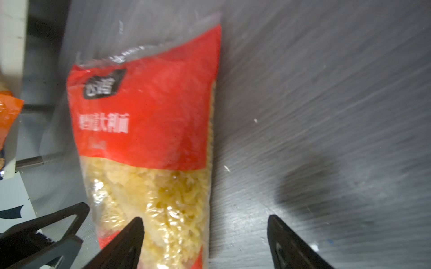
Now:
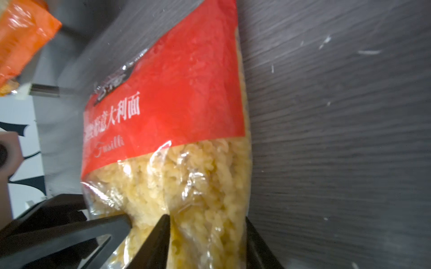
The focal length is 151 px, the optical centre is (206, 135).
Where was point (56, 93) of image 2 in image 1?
[40, 162]
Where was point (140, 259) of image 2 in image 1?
on the gripper
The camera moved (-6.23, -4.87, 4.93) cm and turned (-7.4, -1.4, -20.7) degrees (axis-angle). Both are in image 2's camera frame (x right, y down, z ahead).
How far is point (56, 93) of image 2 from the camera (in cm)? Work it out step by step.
Same point in image 1: (40, 162)
Lens distortion: small
Corrected for the turn = (40, 162) rotated by (7.4, 1.4, 20.7) degrees = (51, 84)
Parallax in y = 84 - 93 = -9 px, too small to triangulate
Depth ≈ 34.2 cm
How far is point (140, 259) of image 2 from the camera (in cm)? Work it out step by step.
Same point in image 1: it moves with the camera, so can't triangulate
Depth ≈ 6.1 cm
